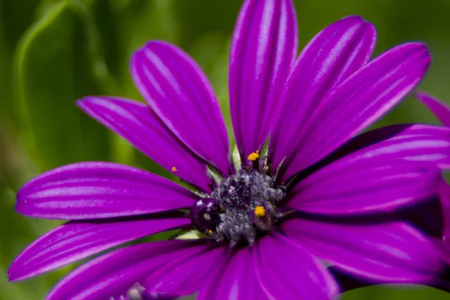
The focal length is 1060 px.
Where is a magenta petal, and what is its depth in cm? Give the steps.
Location: (83, 242)
Edges: (11, 265), (187, 218)
Apparent size = √((187 − 11)² + (265 − 218)²) = 182 px
Real size ≈ 2.4 cm
Depth = focal length × real size / apparent size = 1060 × 2.4 / 182 = 14.0 cm
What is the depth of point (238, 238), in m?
0.149
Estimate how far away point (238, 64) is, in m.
0.152
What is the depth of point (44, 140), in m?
0.184
